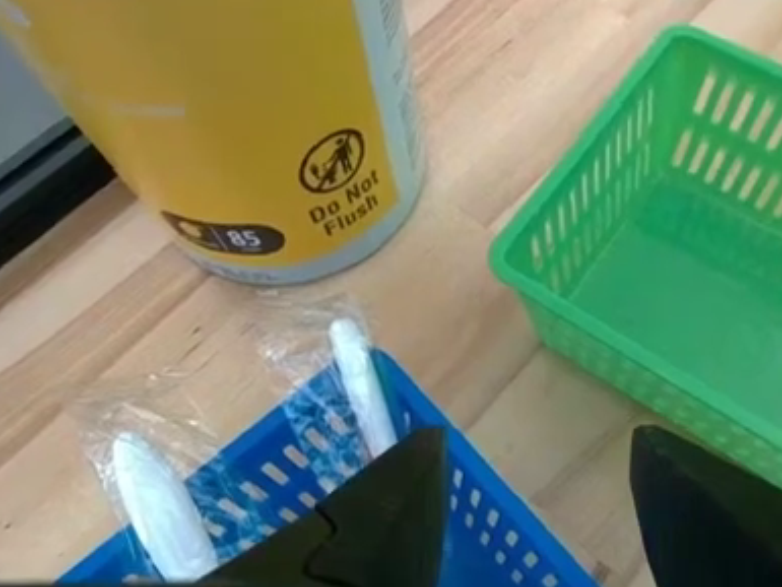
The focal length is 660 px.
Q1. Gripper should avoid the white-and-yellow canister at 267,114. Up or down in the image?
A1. down

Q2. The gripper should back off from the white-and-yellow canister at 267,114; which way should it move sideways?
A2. right

